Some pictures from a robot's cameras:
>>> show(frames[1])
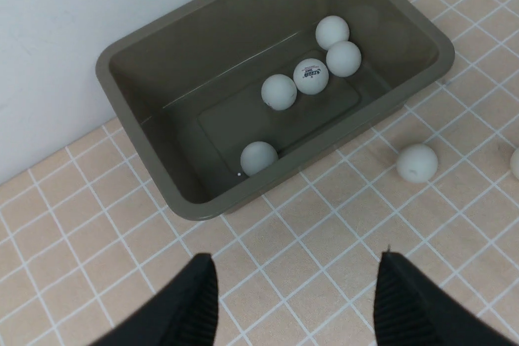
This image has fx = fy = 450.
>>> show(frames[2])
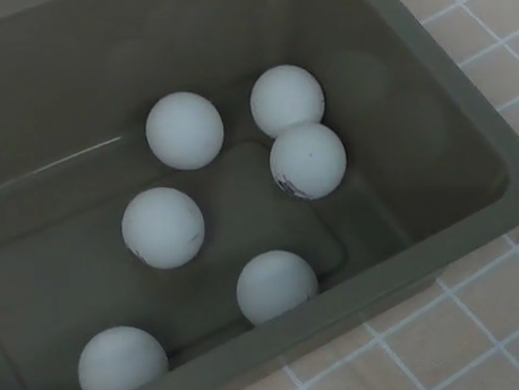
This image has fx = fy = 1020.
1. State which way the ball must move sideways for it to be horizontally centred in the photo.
right
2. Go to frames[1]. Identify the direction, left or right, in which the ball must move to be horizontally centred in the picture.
left
